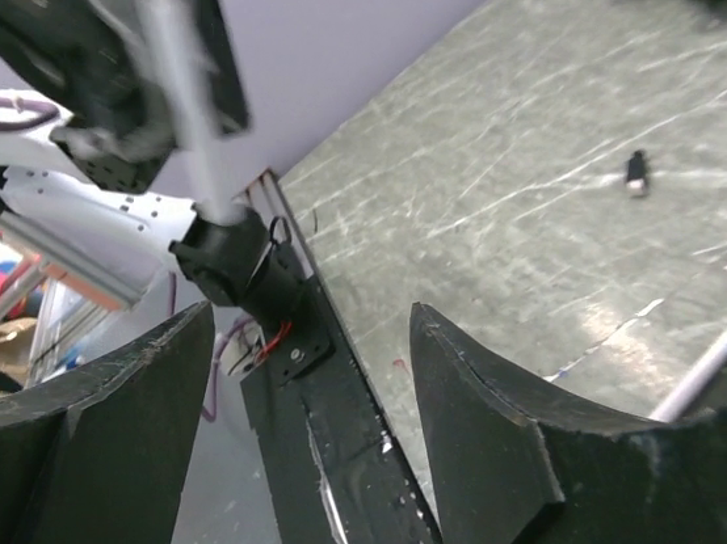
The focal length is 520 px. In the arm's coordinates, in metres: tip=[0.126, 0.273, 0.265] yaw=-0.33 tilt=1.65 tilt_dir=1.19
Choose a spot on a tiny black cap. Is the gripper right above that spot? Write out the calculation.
Tiny black cap: pixel (638, 173)
Going straight down, the gripper lands at: (588, 539)
Offset right in the image ≈ 0.124 m
Offset up in the image ≈ 0.235 m
Image right, in the arm's axes = (cos(yaw), sin(yaw)) = (cos(-0.33), sin(-0.33)) = (0.946, -0.324)
Image up, in the arm's axes = (-sin(yaw), cos(yaw)) = (0.324, 0.946)
Move = offset right × image right + offset up × image up = 0.124 × (0.946, -0.324) + 0.235 × (0.324, 0.946) = (0.193, 0.182) m
Goal = tip + move = (0.126, 0.273) + (0.193, 0.182) = (0.319, 0.455) m
Length of the move = √(0.193² + 0.182²) = 0.265 m
Lined up (within 0.02 m)? 0.265 ≥ 0.02, so no
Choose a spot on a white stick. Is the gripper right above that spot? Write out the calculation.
White stick: pixel (698, 379)
Going straight down, the gripper lands at: (588, 539)
Offset right in the image ≈ 0.090 m
Offset up in the image ≈ 0.072 m
Image right, in the arm's axes = (cos(yaw), sin(yaw)) = (cos(-0.33), sin(-0.33)) = (0.946, -0.324)
Image up, in the arm's axes = (-sin(yaw), cos(yaw)) = (0.324, 0.946)
Move = offset right × image right + offset up × image up = 0.090 × (0.946, -0.324) + 0.072 × (0.324, 0.946) = (0.108, 0.039) m
Goal = tip + move = (0.126, 0.273) + (0.108, 0.039) = (0.234, 0.312) m
Length of the move = √(0.108² + 0.039²) = 0.115 m
Lined up (within 0.02 m)? 0.115 ≥ 0.02, so no
